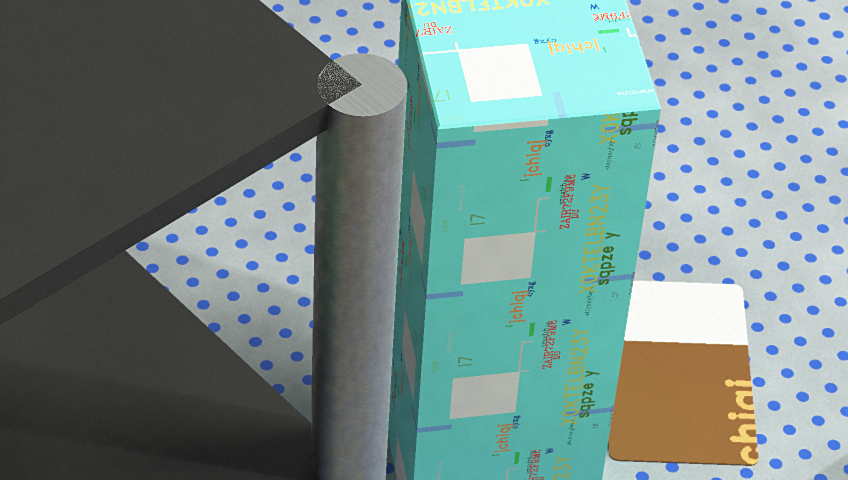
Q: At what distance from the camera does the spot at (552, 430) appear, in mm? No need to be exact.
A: 860 mm
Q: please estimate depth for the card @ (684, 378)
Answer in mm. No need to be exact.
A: 949 mm
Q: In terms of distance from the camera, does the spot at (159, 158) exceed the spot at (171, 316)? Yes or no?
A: no
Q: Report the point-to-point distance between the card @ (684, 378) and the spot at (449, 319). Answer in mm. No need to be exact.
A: 168 mm
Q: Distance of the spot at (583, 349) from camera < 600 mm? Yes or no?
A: no
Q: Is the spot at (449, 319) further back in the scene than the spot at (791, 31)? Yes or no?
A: no
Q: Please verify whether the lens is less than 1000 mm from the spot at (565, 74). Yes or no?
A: yes
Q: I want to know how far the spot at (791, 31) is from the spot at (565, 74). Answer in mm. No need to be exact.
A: 341 mm
